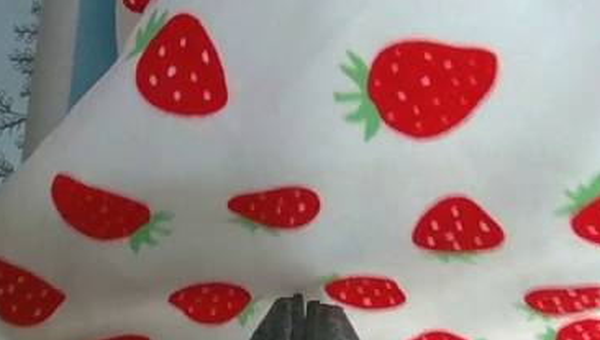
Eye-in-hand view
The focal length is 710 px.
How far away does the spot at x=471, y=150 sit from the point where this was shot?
4.4in
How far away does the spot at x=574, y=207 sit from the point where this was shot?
4.5in
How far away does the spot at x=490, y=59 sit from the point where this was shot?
4.2in
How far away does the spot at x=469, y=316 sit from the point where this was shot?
5.7in
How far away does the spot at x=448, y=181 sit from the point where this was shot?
4.6in
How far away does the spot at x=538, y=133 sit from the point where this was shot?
4.3in
